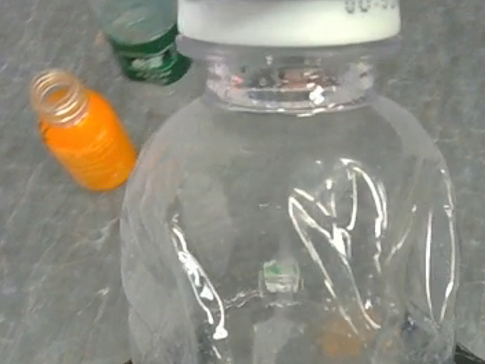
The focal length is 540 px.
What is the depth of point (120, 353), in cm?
45.1
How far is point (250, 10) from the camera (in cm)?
6.6
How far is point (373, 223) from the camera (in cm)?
7.1
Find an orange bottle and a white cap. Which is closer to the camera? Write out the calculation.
Orange bottle: at (81, 131), depth ≈ 43.1 cm
White cap: at (353, 10), depth ≈ 6.6 cm
Compare the depths: 6.6 < 43.1
Closer to the camera: white cap
